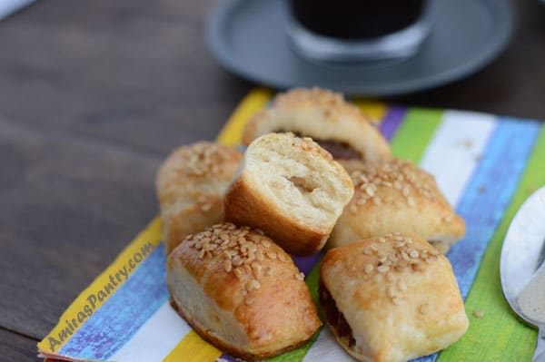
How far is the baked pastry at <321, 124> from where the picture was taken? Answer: approx. 16.6 inches
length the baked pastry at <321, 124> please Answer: approx. 2.0 inches
